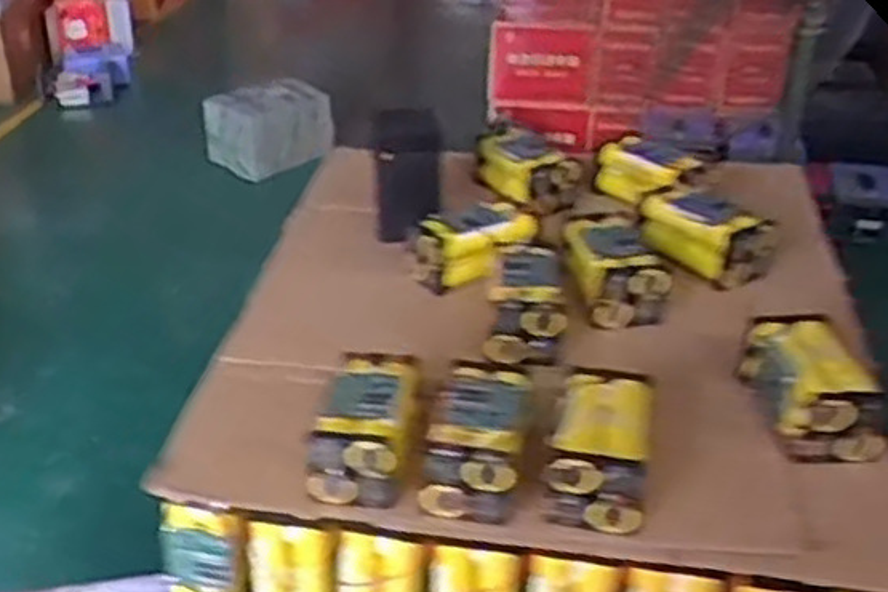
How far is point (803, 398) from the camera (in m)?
0.95
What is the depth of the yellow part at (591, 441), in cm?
90.7
